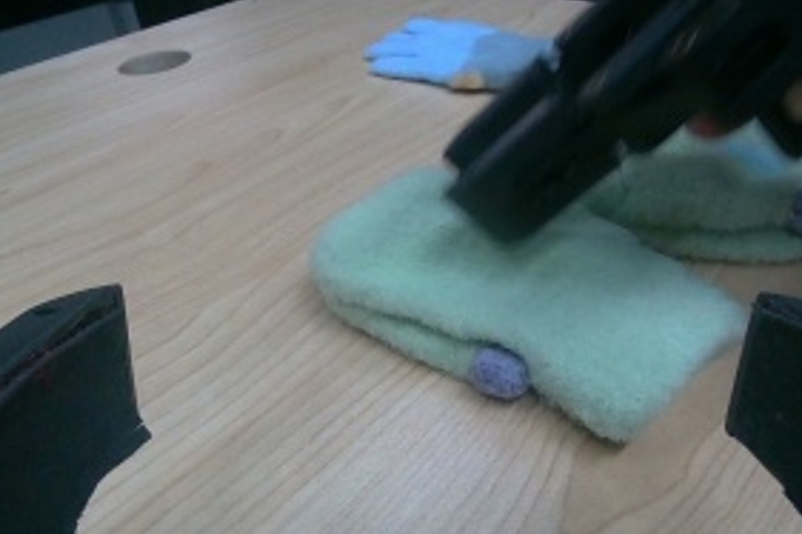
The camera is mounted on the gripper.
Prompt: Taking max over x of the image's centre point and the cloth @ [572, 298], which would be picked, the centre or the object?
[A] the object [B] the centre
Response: A

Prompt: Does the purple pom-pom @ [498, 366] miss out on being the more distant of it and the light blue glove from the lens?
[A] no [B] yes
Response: B

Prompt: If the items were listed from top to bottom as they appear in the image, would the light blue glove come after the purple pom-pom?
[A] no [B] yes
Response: A

